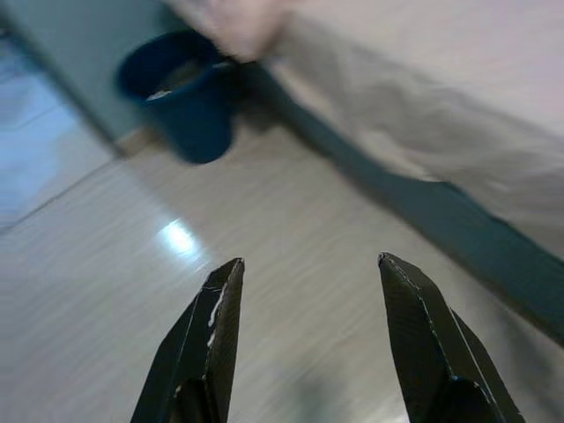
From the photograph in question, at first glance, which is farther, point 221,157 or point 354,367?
point 221,157

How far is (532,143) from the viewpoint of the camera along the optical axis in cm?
42.9

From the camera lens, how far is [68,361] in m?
0.85

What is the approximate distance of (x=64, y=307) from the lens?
92.6 centimetres

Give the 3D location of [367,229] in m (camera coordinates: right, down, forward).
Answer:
(0.201, 0.045, 0.879)

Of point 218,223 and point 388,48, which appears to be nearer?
point 388,48

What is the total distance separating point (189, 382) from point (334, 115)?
0.70 metres

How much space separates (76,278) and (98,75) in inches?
22.27

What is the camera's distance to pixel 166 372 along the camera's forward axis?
0.07 meters

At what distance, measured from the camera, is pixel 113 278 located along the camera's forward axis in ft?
3.11

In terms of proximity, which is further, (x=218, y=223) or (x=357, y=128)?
(x=218, y=223)

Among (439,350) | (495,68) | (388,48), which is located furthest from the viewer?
(388,48)

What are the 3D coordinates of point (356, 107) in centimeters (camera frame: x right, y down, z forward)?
(12.8, -18.8, 64.8)

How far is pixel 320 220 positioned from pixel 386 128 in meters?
0.35

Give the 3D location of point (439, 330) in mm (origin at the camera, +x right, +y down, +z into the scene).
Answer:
(32, 25, 75)

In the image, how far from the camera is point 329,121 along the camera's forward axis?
0.75m

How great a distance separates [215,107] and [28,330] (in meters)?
0.76

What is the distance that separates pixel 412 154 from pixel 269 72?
0.41 m

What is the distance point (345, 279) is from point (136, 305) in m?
0.52

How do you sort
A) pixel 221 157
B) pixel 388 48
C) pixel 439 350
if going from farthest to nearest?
pixel 221 157, pixel 388 48, pixel 439 350

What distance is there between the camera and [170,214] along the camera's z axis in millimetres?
1035

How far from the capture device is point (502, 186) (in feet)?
1.61

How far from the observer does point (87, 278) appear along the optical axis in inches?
37.96
